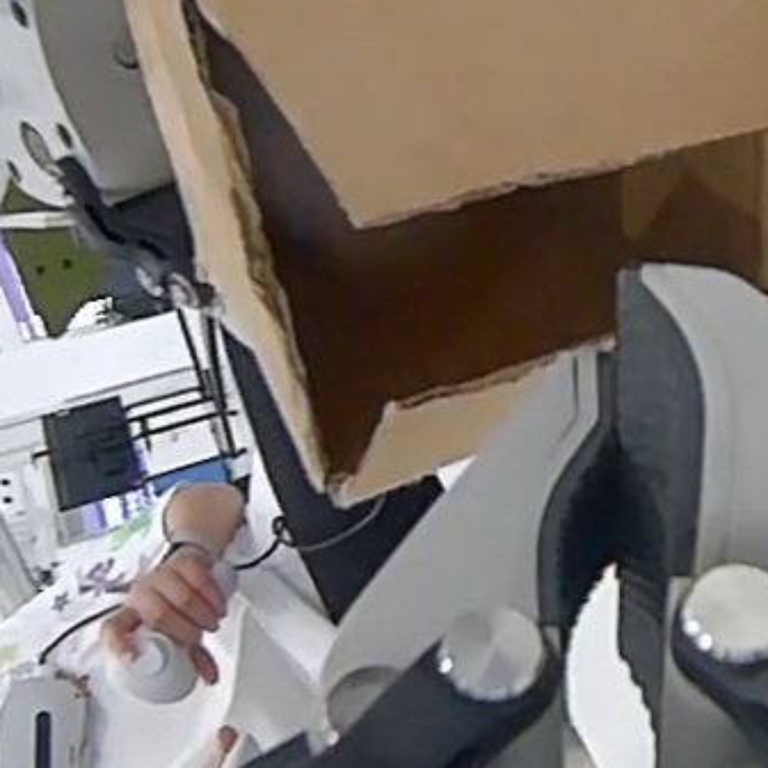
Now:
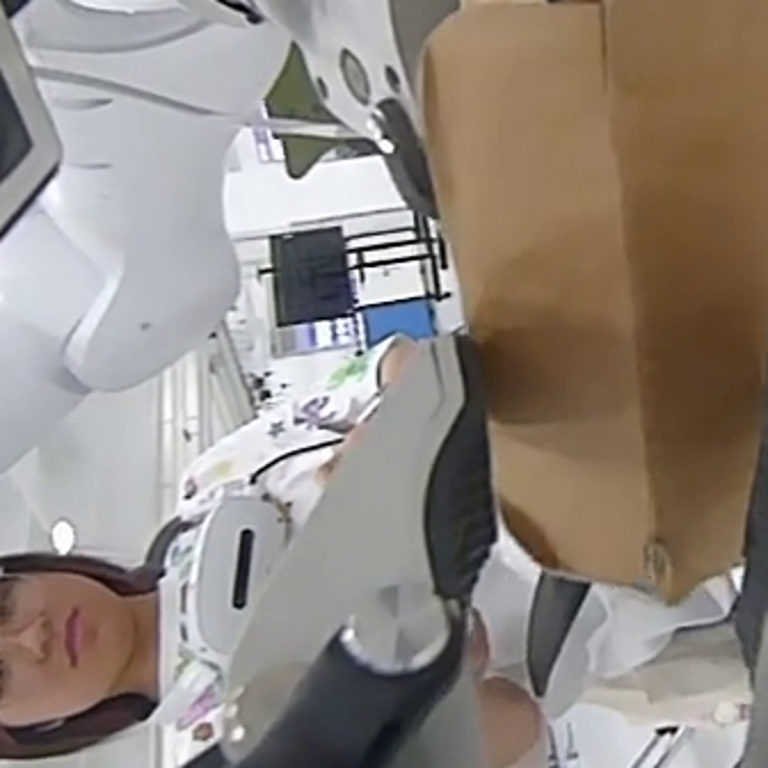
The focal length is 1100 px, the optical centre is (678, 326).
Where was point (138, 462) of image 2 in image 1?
out of view
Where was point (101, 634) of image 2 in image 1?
out of view
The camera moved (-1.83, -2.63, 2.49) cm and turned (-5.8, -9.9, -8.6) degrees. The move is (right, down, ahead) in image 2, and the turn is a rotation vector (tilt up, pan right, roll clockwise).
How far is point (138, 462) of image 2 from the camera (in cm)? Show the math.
Same point in image 1: out of view, so can't triangulate
Depth by eye ≈ 542.4 cm
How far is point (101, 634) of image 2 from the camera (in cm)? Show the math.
Same point in image 1: out of view, so can't triangulate
Depth by eye ≈ 96.2 cm
